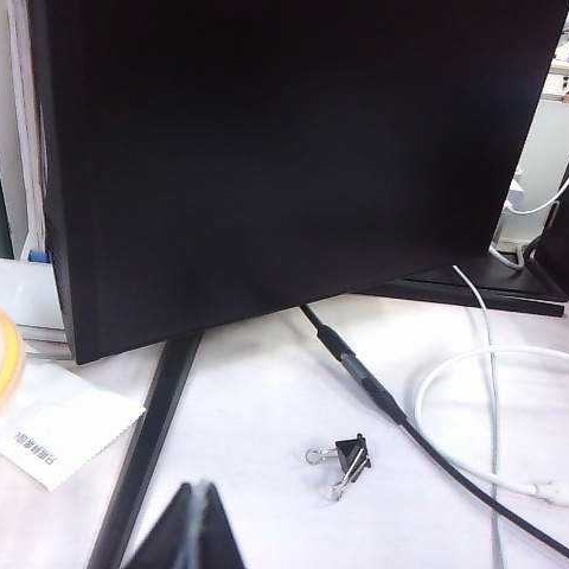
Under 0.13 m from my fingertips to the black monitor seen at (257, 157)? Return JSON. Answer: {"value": false}
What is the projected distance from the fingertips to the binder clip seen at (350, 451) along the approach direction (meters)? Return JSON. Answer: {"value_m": 0.154}
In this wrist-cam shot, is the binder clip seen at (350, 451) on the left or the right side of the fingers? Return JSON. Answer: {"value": "right"}
